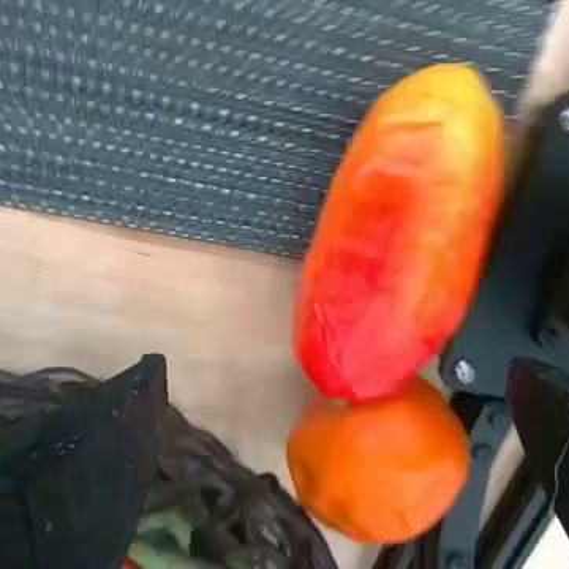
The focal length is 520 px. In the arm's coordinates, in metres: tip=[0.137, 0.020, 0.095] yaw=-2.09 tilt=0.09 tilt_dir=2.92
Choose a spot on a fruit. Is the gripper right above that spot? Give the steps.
Fruit: pixel (405, 229)
Where the gripper would land: (324, 262)
Gap right in the picture ~ 0.024 m
Gap up in the picture ~ 0.013 m
Picture right, in the arm's axes = (cos(yaw), sin(yaw)) = (cos(-2.09), sin(-2.09)) = (-0.496, -0.868)
Picture up, in the arm's axes = (-sin(yaw), cos(yaw)) = (0.868, -0.496)
Move = gap right * picture right + gap up * picture up = 0.024 * (-0.496, -0.868) + 0.013 * (0.868, -0.496) = (-0.001, -0.027) m
New position = tip + move = (0.137, 0.020) + (-0.001, -0.027) = (0.136, -0.007) m
Distance to move = sqrt((-0.001)**2 + (-0.027)**2) = 0.027 m
Lined up (within 0.02 m)? 0.027 >= 0.02, so no
